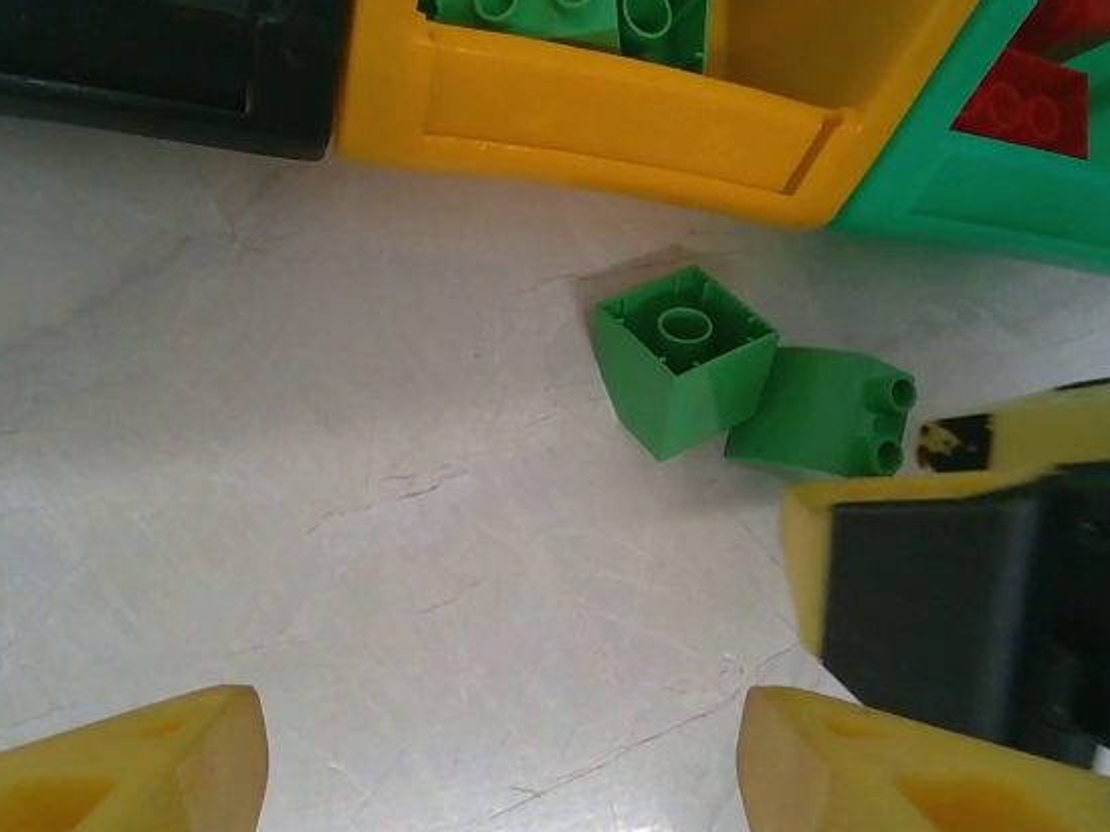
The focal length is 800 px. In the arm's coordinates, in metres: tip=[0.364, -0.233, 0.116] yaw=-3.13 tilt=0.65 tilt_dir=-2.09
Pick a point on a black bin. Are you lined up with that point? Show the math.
Black bin: pixel (85, 85)
Going straight down, the gripper lands at: (351, 623)
Gap right in the picture ≈ -0.055 m
Gap up in the picture ≈ 0.099 m
Picture right, in the arm's axes = (cos(yaw), sin(yaw)) = (cos(-3.13), sin(-3.13)) = (-1.000, -0.012)
Picture up, in the arm's axes = (-sin(yaw), cos(yaw)) = (0.012, -1.000)
Move = gap right × picture right + gap up × picture up = -0.055 × (-1.000, -0.012) + 0.099 × (0.012, -1.000) = (0.056, -0.098) m
New position = tip + move = (0.364, -0.233) + (0.056, -0.098) = (0.420, -0.331) m
Length of the move = √(0.056² + (-0.098)²) = 0.113 m
Lined up (within 0.02 m)? 0.113 ≥ 0.02, so no
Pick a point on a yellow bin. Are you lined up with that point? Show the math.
Yellow bin: pixel (608, 126)
Going straight down, the gripper lands at: (351, 623)
Gap right in the picture ≈ 0.043 m
Gap up in the picture ≈ 0.104 m
Picture right, in the arm's axes = (cos(yaw), sin(yaw)) = (cos(-3.13), sin(-3.13)) = (-1.000, -0.012)
Picture up, in the arm's axes = (-sin(yaw), cos(yaw)) = (0.012, -1.000)
Move = gap right × picture right + gap up × picture up = 0.043 × (-1.000, -0.012) + 0.104 × (0.012, -1.000) = (-0.042, -0.105) m
New position = tip + move = (0.364, -0.233) + (-0.042, -0.105) = (0.322, -0.338) m
Length of the move = √((-0.042)² + (-0.105)²) = 0.113 m
Lined up (within 0.02 m)? 0.113 ≥ 0.02, so no
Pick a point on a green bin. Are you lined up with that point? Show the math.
Green bin: pixel (993, 196)
Going straight down, the gripper lands at: (351, 623)
Gap right in the picture ≈ 0.150 m
Gap up in the picture ≈ 0.102 m
Picture right, in the arm's axes = (cos(yaw), sin(yaw)) = (cos(-3.13), sin(-3.13)) = (-1.000, -0.012)
Picture up, in the arm's axes = (-sin(yaw), cos(yaw)) = (0.012, -1.000)
Move = gap right × picture right + gap up × picture up = 0.150 × (-1.000, -0.012) + 0.102 × (0.012, -1.000) = (-0.149, -0.104) m
New position = tip + move = (0.364, -0.233) + (-0.149, -0.104) = (0.215, -0.337) m
Length of the move = √((-0.149)² + (-0.104)²) = 0.182 m
Lined up (within 0.02 m)? 0.182 ≥ 0.02, so no
